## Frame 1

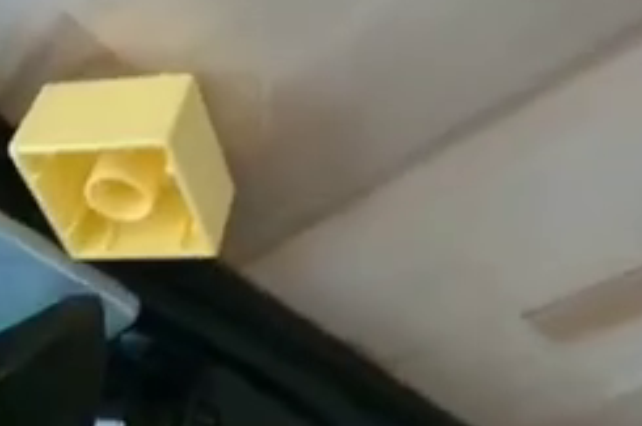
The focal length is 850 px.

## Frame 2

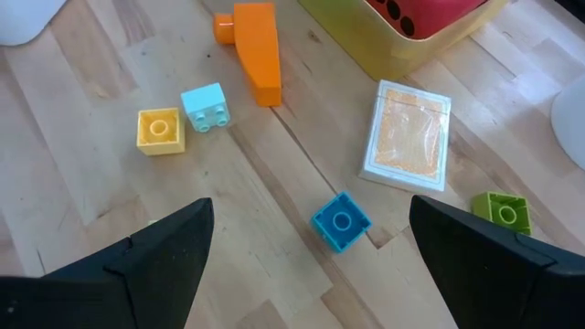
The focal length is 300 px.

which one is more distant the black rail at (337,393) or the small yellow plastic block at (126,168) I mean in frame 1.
The black rail

